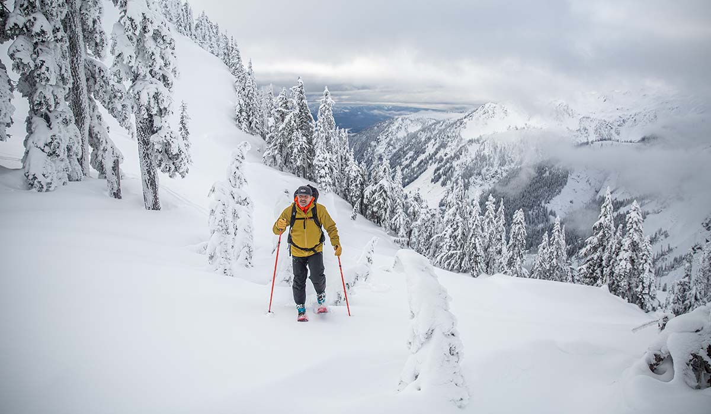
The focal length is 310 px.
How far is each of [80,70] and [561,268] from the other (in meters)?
47.8

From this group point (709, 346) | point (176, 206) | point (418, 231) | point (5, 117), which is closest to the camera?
point (709, 346)

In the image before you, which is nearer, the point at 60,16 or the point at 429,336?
the point at 429,336

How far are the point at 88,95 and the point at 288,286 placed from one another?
1287 centimetres

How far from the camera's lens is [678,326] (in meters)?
3.70

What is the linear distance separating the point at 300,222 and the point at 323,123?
3437 cm

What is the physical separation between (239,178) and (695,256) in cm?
5257

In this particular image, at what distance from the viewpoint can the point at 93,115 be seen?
12742 millimetres

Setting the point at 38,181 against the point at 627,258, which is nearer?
the point at 38,181

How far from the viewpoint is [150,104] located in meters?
11.6

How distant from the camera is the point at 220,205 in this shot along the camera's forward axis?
10266mm

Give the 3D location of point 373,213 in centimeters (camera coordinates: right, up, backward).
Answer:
(227, -85, -3825)

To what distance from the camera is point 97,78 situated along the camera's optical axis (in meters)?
12.6

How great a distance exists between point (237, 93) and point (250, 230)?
49045 mm

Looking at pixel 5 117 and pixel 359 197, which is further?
pixel 359 197

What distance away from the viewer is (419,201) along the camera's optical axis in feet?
151

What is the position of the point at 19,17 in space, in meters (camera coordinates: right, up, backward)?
(-10.53, 5.96, -9.57)

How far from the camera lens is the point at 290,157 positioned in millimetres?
37156

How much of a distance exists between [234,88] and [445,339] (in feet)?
256

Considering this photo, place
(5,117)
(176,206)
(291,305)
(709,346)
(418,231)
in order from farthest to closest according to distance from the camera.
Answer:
(418,231), (176,206), (5,117), (291,305), (709,346)

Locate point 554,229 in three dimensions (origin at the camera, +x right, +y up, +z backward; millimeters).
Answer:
(26623, -3046, -40750)

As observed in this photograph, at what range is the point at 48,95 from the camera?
34.0 ft

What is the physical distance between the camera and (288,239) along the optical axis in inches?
239
